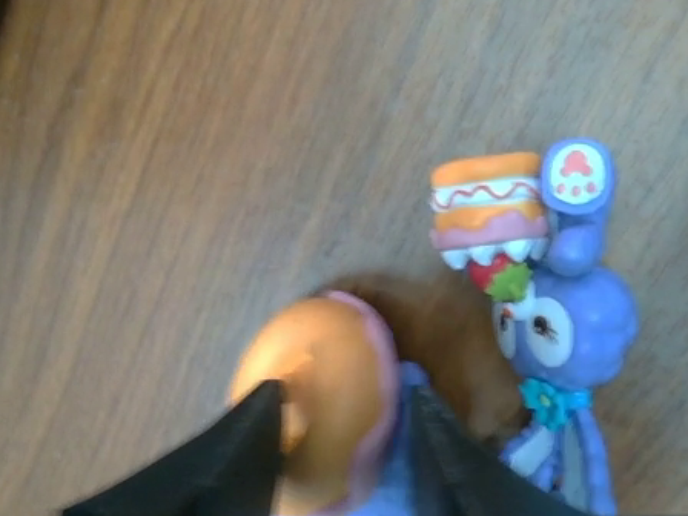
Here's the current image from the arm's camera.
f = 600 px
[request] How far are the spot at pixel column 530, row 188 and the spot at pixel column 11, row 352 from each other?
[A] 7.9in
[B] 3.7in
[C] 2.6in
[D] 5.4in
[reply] A
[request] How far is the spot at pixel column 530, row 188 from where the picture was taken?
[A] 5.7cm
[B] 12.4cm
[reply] B
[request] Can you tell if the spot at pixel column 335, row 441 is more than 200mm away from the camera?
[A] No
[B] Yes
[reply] A
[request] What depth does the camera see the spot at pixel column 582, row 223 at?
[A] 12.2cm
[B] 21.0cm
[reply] A
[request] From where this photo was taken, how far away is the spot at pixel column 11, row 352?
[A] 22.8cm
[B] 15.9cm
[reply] A
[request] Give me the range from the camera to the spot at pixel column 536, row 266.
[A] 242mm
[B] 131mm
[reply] B
